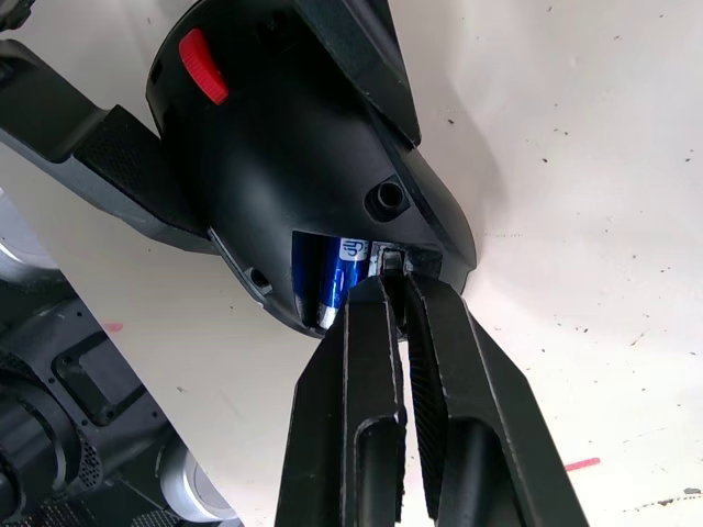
The receiver near [393, 261] nearer to the lens than point [12, 337]?
Yes.

Point [639, 328] nearer to the lens than point [368, 165]?
No.

Point [205, 405] nearer to the lens than point [114, 456]?
Yes.

Can you tell how far point [79, 122] is from the camera (metres)? Roughly is fine.
0.10 meters.

Looking at this photo, what's the depth of point [635, 197] (metres)? Roughly is fine.
0.11 meters.

